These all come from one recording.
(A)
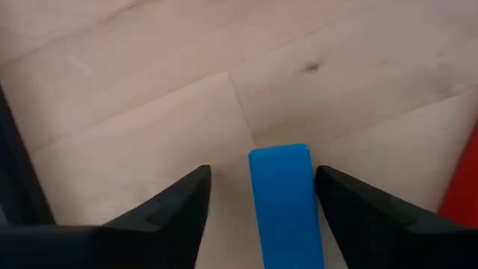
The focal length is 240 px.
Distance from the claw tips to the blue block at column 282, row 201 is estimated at 2.3 cm.
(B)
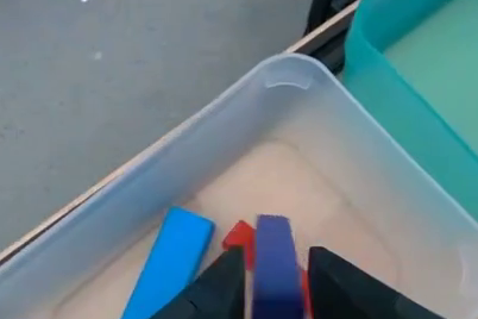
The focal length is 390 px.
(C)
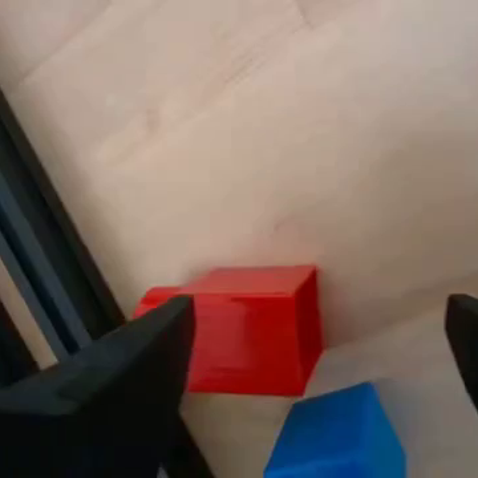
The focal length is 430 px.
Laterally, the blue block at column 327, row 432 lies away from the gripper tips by 0.5 cm to the right.
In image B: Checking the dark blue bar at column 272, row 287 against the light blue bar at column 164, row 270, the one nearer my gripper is the dark blue bar.
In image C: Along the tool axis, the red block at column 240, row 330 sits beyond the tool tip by 0.7 cm.
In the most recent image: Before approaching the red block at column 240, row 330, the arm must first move 2.0 cm to the left and 0.8 cm down.
